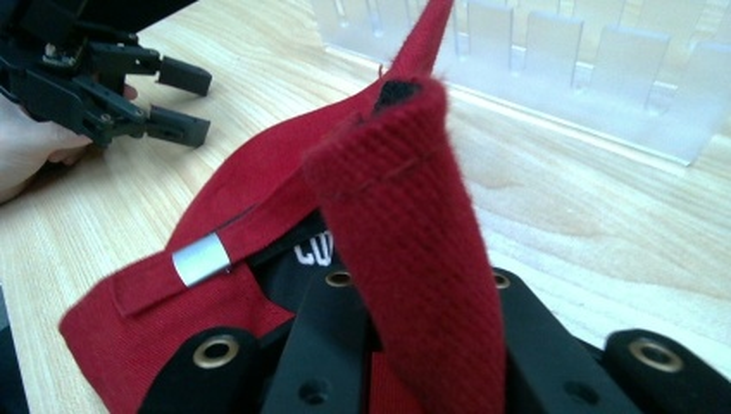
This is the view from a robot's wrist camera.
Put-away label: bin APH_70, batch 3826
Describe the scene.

A red fabric cap with a silver clasp on its strap is held by a black gripper over a light wood surface. A clear slotted plastic rack stands behind it. Another black gripper and part of a hand are at the left.

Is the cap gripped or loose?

Gripped

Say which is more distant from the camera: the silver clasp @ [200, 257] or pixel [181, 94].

Pixel [181, 94], I'd say.

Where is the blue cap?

The cap is red, not blue.

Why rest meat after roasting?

To keep its juices in.

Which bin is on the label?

The label gives bin APH_70.

